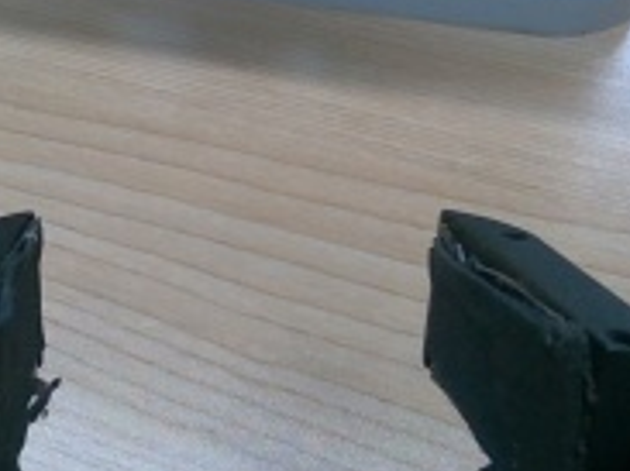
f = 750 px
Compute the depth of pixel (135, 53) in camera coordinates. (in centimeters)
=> 22.9
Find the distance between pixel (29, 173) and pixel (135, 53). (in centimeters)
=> 5.7
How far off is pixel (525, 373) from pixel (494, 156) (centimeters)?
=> 11.5
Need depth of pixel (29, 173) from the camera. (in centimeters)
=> 19.5
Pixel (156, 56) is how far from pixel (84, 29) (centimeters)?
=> 3.3
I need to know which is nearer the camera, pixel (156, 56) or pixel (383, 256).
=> pixel (383, 256)
